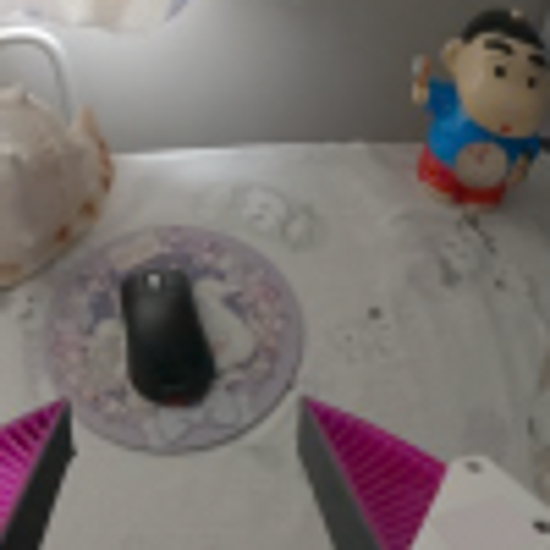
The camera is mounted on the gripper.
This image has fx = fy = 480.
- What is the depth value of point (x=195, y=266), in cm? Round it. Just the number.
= 45
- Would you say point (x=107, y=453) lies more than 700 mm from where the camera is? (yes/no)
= No
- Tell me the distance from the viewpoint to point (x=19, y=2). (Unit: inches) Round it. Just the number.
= 19
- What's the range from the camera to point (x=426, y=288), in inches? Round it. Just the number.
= 18
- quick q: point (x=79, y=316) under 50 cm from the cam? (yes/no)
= Yes
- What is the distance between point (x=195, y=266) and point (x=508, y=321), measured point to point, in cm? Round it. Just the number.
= 32
